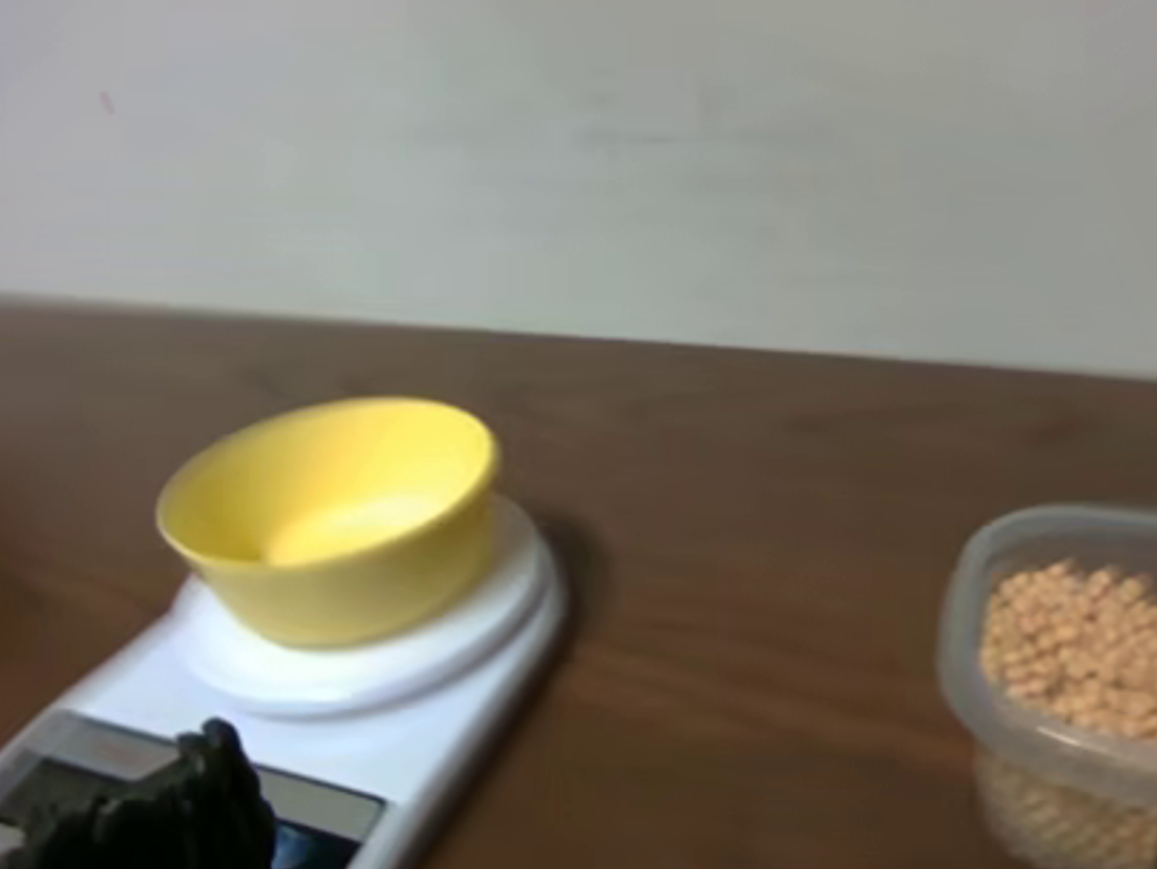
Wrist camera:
From the camera's viewpoint, the farther of the bowl at (327, 515) and the scale is the bowl.
Side to side, the width of the bowl at (327, 515) is about 11 centimetres.
